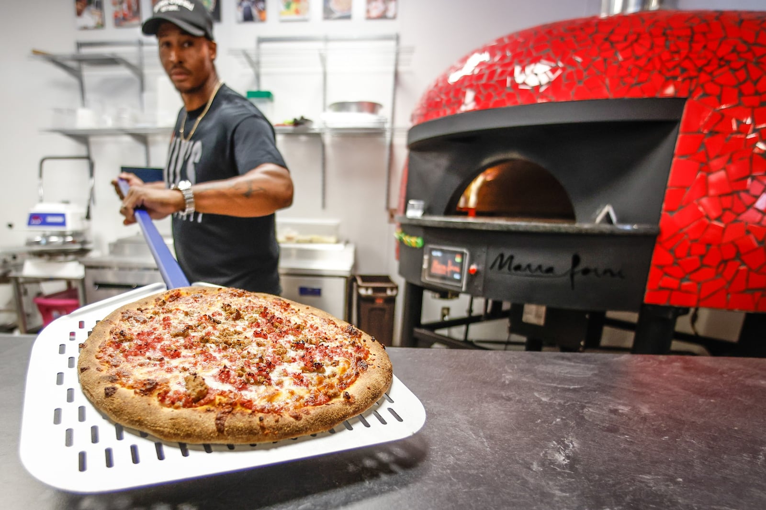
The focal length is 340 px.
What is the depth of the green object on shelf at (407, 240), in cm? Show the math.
Endpoints: (394, 235), (423, 244)
True size ≈ 15.8 cm
Apparent size = √((423 - 394)² + (244 - 235)²) = 30 px
Distance from the camera = focal length × true size / apparent size = 340 × 15.8 / 30 = 179.1 cm
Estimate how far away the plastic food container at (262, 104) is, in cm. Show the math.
Endpoints: (246, 92), (272, 119)
True size ≈ 30.6 cm
Apparent size = √((272 - 246)² + (119 - 92)²) = 37 px
Distance from the camera = focal length × true size / apparent size = 340 × 30.6 / 37 = 281.2 cm
